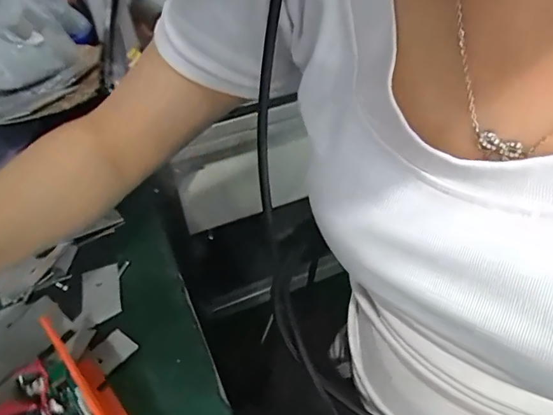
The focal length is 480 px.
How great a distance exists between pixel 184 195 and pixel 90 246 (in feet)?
0.914

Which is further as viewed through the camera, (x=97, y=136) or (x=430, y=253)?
(x=97, y=136)

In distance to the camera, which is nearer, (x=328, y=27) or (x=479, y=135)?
(x=479, y=135)

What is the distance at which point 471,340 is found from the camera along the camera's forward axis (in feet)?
0.693

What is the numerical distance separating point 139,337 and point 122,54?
1.174 ft

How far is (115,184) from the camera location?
337mm

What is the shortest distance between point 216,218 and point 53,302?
376mm

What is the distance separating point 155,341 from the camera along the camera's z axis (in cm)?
33.0

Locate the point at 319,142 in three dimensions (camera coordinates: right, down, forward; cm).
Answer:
(2.0, -3.1, 22.8)

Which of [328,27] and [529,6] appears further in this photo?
[328,27]

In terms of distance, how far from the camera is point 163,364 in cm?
31.4

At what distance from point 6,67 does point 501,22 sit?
694mm

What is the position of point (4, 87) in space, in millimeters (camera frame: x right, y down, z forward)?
(-368, -163, 653)

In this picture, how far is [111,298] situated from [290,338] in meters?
0.172

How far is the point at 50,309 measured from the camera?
0.365m

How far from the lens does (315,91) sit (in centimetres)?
23.0

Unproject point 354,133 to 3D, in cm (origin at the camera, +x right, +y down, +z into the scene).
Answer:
(3.3, -3.2, 20.7)

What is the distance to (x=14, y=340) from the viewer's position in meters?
0.344

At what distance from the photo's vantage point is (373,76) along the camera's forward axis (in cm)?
19.9

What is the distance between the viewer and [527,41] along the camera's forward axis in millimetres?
157

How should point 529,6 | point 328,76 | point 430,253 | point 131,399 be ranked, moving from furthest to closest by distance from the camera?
point 131,399 > point 328,76 > point 430,253 > point 529,6

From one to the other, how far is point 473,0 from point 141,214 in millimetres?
366

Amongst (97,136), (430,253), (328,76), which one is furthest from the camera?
(97,136)
